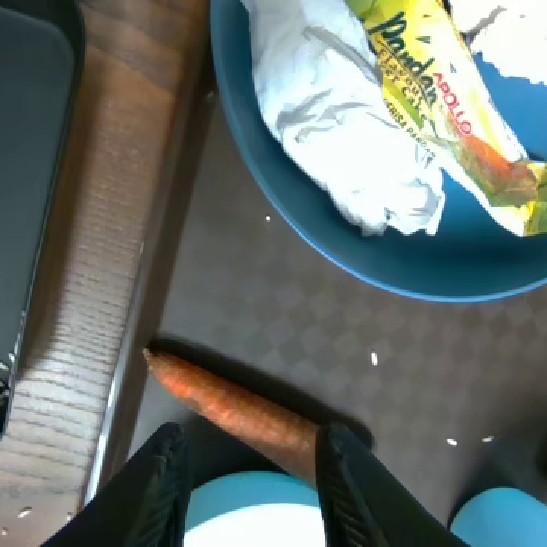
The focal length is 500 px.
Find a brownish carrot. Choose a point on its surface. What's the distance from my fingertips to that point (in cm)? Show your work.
Where the fingertips would meet: pixel (243, 448), depth: about 9.5 cm
Brownish carrot: pixel (269, 427), depth: about 22.2 cm
Ahead = object depth - fingertip depth = 22.2 - 9.5 = 12.7 cm
Right of the fingertips: about 1.1 cm
Down from the fingertips: about 3.5 cm
Straight-line distance = sqrt(ahead^2 + right^2 + down^2) = sqrt(12.7^2 + 1.1^2 + 3.5^2) = 13.2 cm
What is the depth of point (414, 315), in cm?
24.7
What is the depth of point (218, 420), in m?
0.220
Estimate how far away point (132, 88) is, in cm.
20.9
